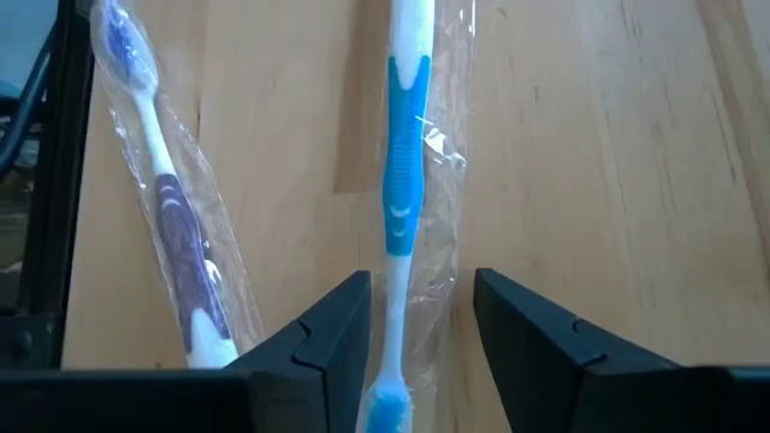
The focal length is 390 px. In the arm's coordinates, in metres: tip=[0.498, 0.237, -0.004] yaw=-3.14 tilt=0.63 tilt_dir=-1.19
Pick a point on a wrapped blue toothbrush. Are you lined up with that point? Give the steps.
Wrapped blue toothbrush: pixel (404, 181)
Where the gripper would land if lowered straight down: (431, 281)
Offset right in the picture ≈ -0.004 m
Offset up in the picture ≈ 0.025 m
Picture right, in the arm's axes = (cos(yaw), sin(yaw)) = (cos(-3.14), sin(-3.14)) = (-1.000, -0.002)
Picture up, in the arm's axes = (-sin(yaw), cos(yaw)) = (0.002, -1.000)
Move = offset right × picture right + offset up × picture up = -0.004 × (-1.000, -0.002) + 0.025 × (0.002, -1.000) = (0.004, -0.025) m
Goal = tip + move = (0.498, 0.237) + (0.004, -0.025) = (0.502, 0.212) m
Length of the move = √(0.004² + (-0.025)²) = 0.025 m
Lined up (within 0.02 m)? 0.025 ≥ 0.02, so no
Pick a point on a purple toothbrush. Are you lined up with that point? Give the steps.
Purple toothbrush: pixel (169, 229)
Where the gripper would land if lowered straight down: (431, 281)
Offset right in the picture ≈ -0.077 m
Offset up in the picture ≈ 0.016 m
Picture right, in the arm's axes = (cos(yaw), sin(yaw)) = (cos(-3.14), sin(-3.14)) = (-1.000, -0.002)
Picture up, in the arm's axes = (-sin(yaw), cos(yaw)) = (0.002, -1.000)
Move = offset right × picture right + offset up × picture up = -0.077 × (-1.000, -0.002) + 0.016 × (0.002, -1.000) = (0.077, -0.016) m
Goal = tip + move = (0.498, 0.237) + (0.077, -0.016) = (0.575, 0.221) m
Length of the move = √(0.077² + (-0.016)²) = 0.079 m
Lined up (within 0.02 m)? 0.079 ≥ 0.02, so no
